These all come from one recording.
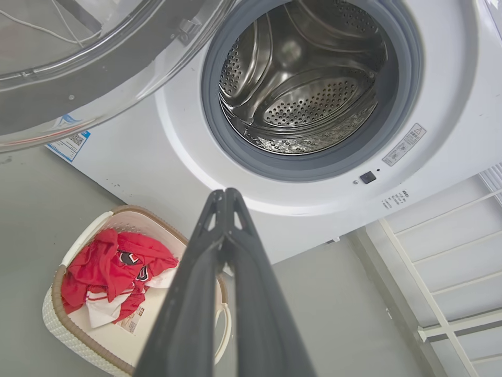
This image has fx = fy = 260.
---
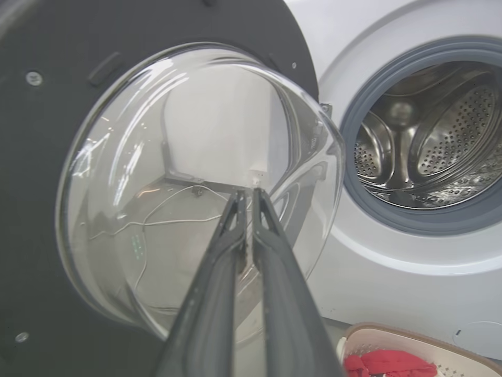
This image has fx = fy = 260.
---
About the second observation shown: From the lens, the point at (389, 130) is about 0.78 m away.
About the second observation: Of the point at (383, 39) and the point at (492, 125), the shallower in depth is the point at (383, 39).
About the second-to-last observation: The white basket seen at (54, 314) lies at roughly 0.31 m from the camera.
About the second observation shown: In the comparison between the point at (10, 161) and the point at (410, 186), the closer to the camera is the point at (10, 161).
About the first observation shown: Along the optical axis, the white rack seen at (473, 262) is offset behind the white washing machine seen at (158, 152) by 1.06 m.
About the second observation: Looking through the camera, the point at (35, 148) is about 0.14 m away.
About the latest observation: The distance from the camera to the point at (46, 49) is 0.14 m.
